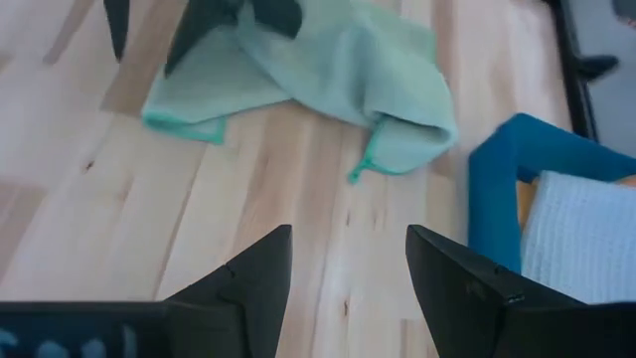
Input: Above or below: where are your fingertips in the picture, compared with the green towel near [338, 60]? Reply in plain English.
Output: The fingertips appear below the green towel near [338, 60] in the picture.
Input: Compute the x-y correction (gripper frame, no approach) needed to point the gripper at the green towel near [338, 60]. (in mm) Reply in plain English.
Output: To line the gripper up with the green towel near [338, 60] in its own frame, it should move 7 mm to the right and 56 mm up.
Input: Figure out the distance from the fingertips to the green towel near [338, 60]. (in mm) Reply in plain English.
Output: The Euclidean distance from the gripper fingertips to the green towel near [338, 60] is 239 mm.
